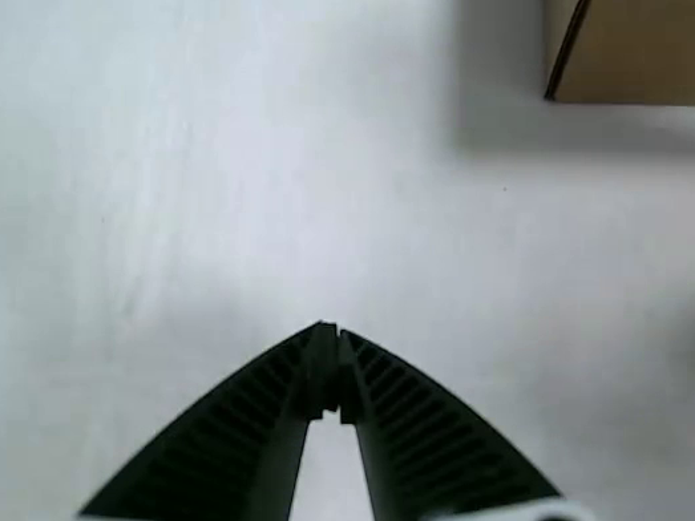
In this picture, how far from the camera is the box seen at (674, 63)? Reply in plain English.
Answer:
From the lens, the box seen at (674, 63) is about 170 mm away.
Estimate the true distance between the box seen at (674, 63) and pixel (603, 457). Reply in plain English.
Answer:
Going straight from the box seen at (674, 63) to pixel (603, 457) covers 113 mm.
Distance of pixel (603, 457) from the lens? Reply in plain English.
Answer:
Pixel (603, 457) lies at roughly 160 mm from the camera.
What's farther from the viewpoint: pixel (203, 117) or pixel (509, 468)? Reply in plain English.
Answer:
Ranking pixel (203, 117) and pixel (509, 468) by depth, the farther comes out as pixel (203, 117).
